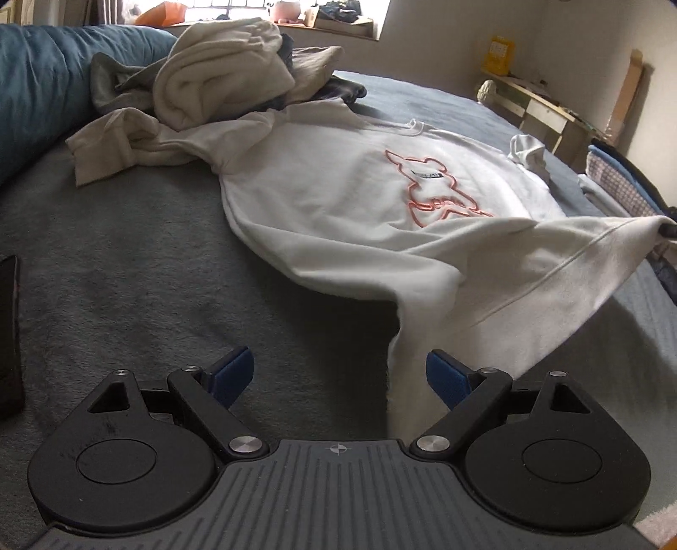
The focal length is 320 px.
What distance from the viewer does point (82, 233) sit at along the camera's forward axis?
8.49 inches

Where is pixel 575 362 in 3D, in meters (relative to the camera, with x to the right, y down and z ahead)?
(0.220, 0.082, 0.227)

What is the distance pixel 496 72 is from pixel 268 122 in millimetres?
1775

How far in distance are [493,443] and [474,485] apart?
14mm

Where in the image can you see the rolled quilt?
(38,85)

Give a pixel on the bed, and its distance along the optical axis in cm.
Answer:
(127,275), 20.1 cm

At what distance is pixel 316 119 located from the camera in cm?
45.7

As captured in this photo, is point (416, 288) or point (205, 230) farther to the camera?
point (205, 230)

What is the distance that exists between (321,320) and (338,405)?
0.062 m

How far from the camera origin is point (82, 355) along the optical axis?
15.2 centimetres

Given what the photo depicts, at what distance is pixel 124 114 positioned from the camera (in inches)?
10.12

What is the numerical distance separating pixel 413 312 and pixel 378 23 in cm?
188.6

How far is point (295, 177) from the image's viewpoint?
0.333 meters

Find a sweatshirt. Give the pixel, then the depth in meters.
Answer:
(339, 203), 0.314 meters

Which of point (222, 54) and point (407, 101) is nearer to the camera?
point (222, 54)

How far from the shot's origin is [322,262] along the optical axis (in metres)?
0.190

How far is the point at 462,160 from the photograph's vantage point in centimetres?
49.6

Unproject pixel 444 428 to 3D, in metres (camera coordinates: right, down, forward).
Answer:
(0.025, 0.037, 0.066)

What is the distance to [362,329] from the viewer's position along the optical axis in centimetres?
21.8

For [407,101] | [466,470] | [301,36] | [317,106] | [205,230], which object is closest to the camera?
[466,470]
